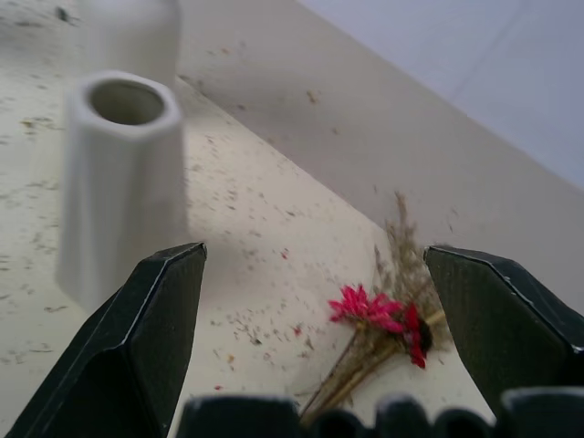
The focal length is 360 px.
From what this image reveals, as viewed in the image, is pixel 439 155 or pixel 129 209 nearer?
pixel 129 209

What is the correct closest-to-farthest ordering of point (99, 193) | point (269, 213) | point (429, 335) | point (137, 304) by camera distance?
point (137, 304) → point (99, 193) → point (429, 335) → point (269, 213)

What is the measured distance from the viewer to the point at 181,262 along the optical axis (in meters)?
0.084

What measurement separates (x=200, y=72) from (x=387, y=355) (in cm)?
36.3

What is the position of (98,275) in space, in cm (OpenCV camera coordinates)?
(-9.7, 2.9, 18.2)

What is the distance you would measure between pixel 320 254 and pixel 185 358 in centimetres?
23.9

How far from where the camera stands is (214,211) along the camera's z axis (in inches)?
11.98

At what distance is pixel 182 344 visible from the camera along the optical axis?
82 mm

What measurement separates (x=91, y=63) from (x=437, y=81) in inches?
21.93

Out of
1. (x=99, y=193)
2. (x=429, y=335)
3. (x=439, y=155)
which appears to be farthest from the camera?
(x=439, y=155)

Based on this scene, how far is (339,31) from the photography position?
668 millimetres

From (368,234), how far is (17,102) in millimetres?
332

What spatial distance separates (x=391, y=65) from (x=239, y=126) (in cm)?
40.2

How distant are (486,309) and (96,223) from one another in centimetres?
15.1

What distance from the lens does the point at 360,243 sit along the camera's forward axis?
0.343 meters

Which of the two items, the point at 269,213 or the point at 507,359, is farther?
the point at 269,213

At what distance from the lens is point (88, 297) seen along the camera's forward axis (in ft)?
0.662

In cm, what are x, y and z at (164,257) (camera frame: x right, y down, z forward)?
(-2.8, 0.9, 8.2)

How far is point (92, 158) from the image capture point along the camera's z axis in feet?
0.445

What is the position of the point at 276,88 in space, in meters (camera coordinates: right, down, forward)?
(-0.014, -0.166, 0.461)

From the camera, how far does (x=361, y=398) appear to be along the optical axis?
0.247 m

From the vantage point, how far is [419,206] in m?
0.413

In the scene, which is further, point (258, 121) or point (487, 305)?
point (258, 121)
